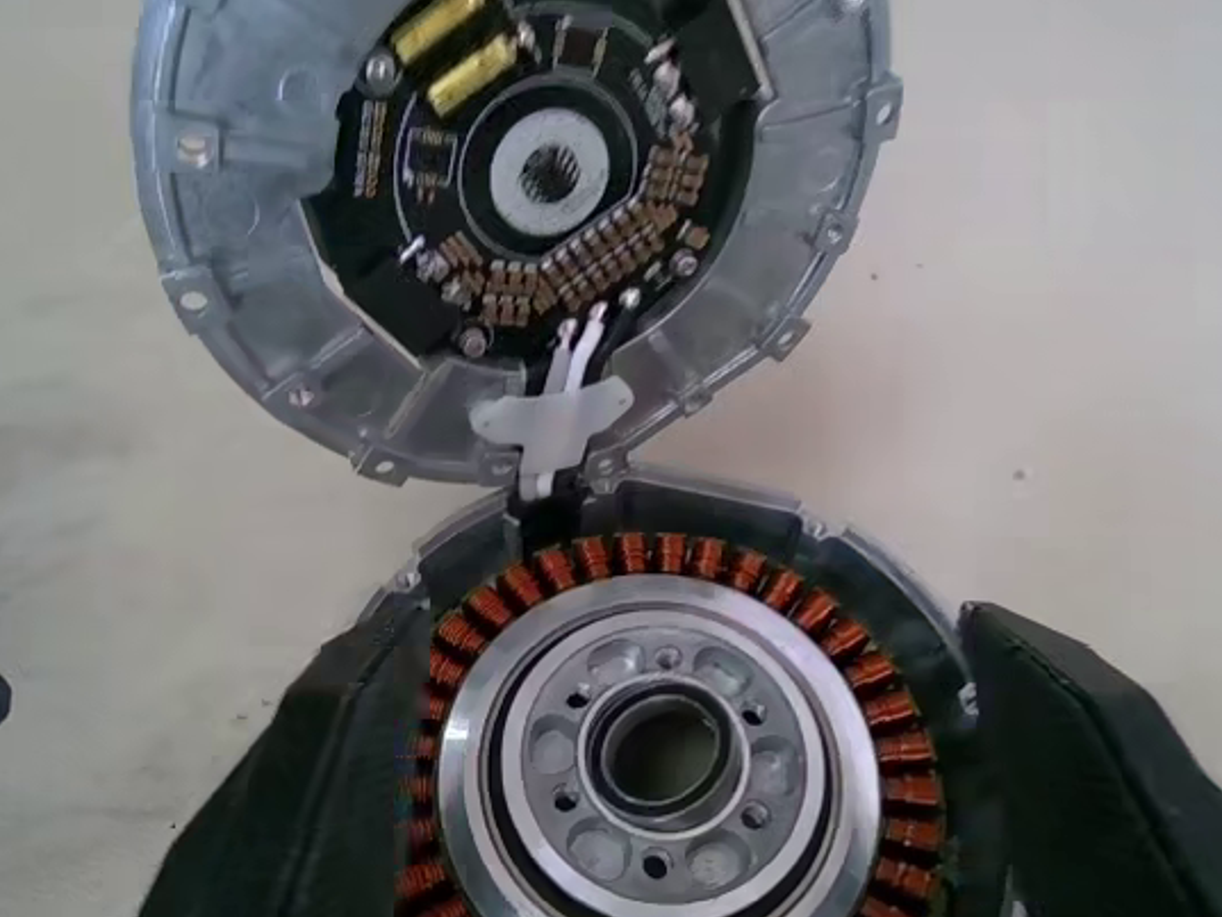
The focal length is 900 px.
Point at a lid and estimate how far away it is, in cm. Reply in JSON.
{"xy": [483, 215], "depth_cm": 11.5}
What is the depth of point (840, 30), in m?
0.111
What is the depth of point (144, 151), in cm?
9.1
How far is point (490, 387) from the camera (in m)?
0.127
